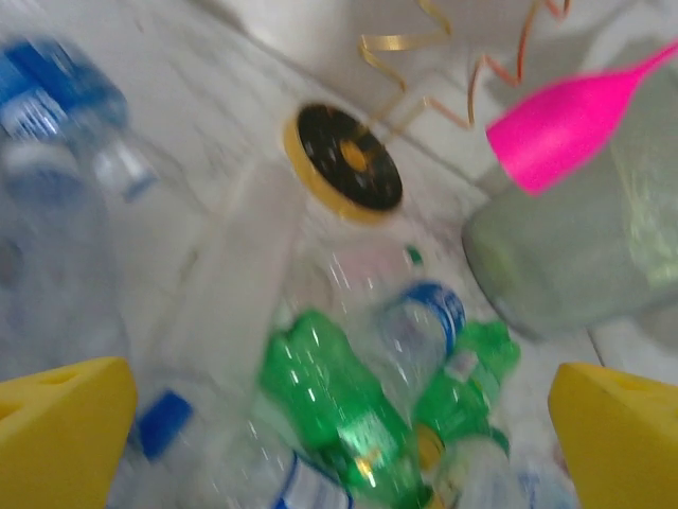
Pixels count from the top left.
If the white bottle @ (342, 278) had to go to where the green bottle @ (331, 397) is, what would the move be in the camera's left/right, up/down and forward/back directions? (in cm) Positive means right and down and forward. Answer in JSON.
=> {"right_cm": -1, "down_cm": 7, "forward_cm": -5}
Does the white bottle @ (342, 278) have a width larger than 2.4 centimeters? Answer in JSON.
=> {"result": true}
